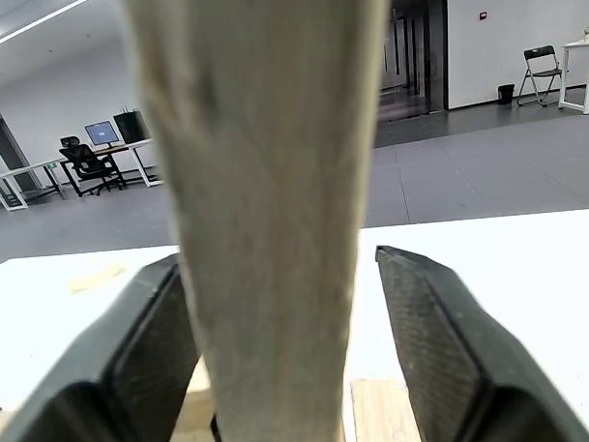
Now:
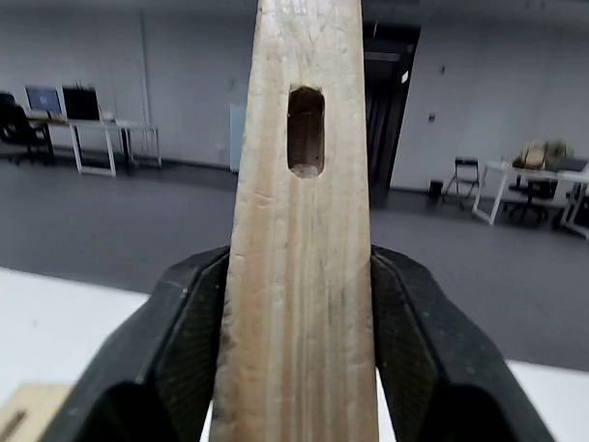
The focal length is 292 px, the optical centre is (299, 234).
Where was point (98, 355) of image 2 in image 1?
on the gripper
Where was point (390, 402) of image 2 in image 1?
on the gripper
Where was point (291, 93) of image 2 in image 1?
moved
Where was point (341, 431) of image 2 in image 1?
moved
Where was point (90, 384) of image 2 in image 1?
on the gripper
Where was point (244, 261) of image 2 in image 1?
moved
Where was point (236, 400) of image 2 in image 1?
moved
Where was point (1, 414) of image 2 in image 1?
hidden
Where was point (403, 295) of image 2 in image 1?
on the gripper
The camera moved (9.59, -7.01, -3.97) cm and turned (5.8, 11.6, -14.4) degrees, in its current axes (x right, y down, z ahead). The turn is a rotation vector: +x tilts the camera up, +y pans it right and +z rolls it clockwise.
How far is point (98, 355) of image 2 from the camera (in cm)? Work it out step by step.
Same point in image 1: it moves with the camera, so can't triangulate
Depth by eye ≈ 5.5 cm
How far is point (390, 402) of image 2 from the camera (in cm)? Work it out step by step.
Same point in image 1: it moves with the camera, so can't triangulate
Depth by eye ≈ 7.2 cm
